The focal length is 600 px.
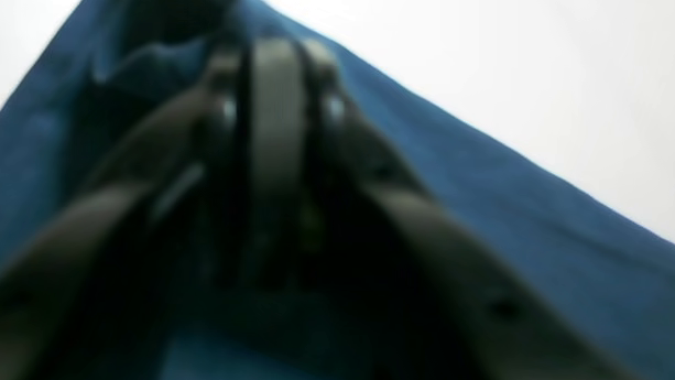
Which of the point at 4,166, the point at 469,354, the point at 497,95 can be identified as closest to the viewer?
the point at 469,354

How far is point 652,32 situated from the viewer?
32.9cm

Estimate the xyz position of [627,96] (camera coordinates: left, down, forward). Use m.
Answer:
(-0.141, -0.048, 0.313)

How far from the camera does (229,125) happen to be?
0.325ft

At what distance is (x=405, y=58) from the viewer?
25.3cm

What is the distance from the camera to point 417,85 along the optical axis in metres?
0.254

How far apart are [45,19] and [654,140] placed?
28.6cm

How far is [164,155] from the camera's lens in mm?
88

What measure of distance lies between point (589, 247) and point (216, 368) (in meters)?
0.174

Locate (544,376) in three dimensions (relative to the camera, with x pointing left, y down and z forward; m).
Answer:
(-0.019, 0.017, 0.062)

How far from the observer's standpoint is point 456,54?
266mm

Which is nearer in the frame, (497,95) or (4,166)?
(4,166)

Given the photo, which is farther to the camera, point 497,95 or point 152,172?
point 497,95

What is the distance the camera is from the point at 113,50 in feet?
0.600

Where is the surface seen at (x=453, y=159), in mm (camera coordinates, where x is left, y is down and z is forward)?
(-46, -14, 255)

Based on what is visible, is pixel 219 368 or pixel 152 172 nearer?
pixel 152 172

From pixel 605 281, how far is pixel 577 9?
13.0cm

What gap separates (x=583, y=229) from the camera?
11.14 inches

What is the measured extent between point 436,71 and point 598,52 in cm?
10.0

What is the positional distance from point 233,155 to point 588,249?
22.5 cm

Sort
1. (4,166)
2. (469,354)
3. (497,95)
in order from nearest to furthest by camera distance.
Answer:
1. (469,354)
2. (4,166)
3. (497,95)

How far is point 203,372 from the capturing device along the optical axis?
0.202m

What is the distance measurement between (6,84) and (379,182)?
5.81 inches
